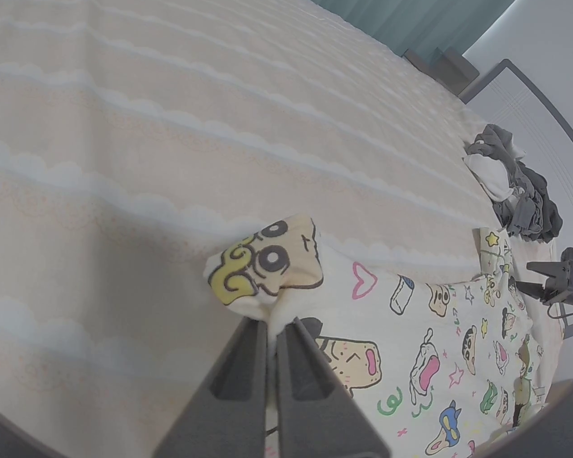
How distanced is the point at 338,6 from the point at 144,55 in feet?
4.22

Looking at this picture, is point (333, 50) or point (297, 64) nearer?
point (297, 64)

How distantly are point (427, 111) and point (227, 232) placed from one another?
2.276 feet

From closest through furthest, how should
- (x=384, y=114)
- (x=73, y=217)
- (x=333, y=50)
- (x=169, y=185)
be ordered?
(x=73, y=217), (x=169, y=185), (x=384, y=114), (x=333, y=50)

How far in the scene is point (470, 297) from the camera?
0.24m

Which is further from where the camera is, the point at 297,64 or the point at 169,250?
the point at 297,64

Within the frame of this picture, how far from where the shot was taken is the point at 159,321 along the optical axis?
10.0 cm

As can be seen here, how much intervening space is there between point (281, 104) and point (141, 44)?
160 millimetres

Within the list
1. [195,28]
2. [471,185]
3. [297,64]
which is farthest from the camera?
[471,185]

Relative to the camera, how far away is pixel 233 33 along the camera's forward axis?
0.24 m

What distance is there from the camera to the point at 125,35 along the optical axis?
5.99 inches

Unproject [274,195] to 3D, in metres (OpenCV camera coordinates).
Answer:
(-0.009, -0.023, 0.165)

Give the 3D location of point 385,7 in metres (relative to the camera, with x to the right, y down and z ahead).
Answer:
(0.582, -1.176, 0.872)

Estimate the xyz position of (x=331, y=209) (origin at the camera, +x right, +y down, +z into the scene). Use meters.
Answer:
(0.036, -0.015, 0.188)

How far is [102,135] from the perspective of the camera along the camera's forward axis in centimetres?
11.5

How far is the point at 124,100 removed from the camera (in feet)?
0.43

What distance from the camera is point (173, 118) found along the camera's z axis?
0.15m

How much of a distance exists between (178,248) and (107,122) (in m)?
0.10

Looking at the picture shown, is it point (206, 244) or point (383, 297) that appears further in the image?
point (383, 297)

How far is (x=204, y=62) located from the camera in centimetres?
19.0

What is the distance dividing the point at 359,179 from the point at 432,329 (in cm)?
15.8

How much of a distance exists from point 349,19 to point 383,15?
20.8 centimetres

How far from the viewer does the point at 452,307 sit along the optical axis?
0.702 ft
